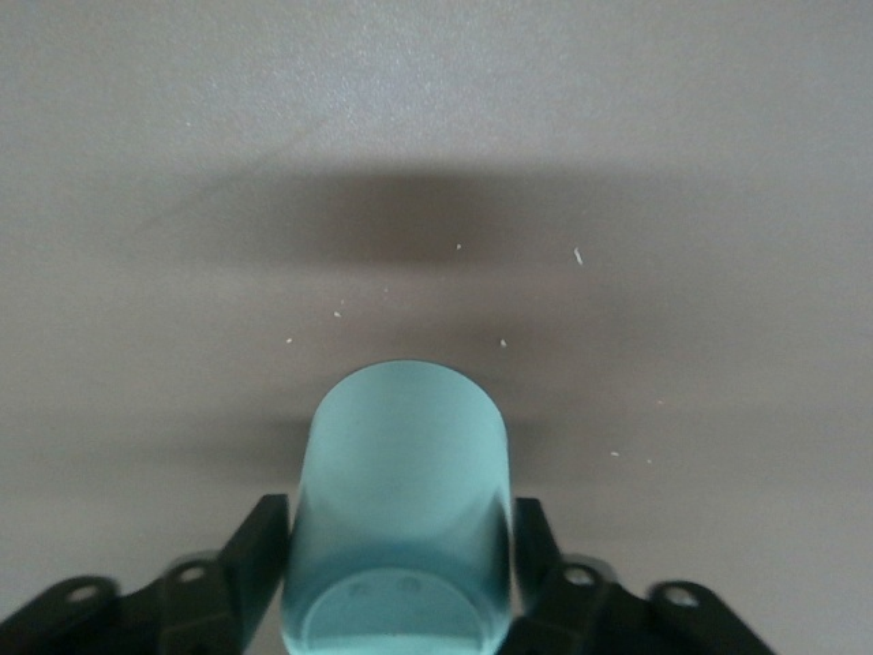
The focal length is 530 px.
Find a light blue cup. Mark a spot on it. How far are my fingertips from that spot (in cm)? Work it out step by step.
Where the fingertips would meet: pixel (405, 521), depth ≈ 16.4 cm
Light blue cup: pixel (398, 562), depth ≈ 11.6 cm
Ahead = object depth − fingertip depth = 11.6 − 16.4 = -4.8 cm
Right of the fingertips ≈ 0.2 cm
Down from the fingertips ≈ -0.8 cm
Total distance = √(ahead² + right² + down²) = √((-4.8)² + 0.2² + (-0.8)²) = 4.9 cm
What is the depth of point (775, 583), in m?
0.228
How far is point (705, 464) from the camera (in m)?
0.207
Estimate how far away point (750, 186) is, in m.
0.172
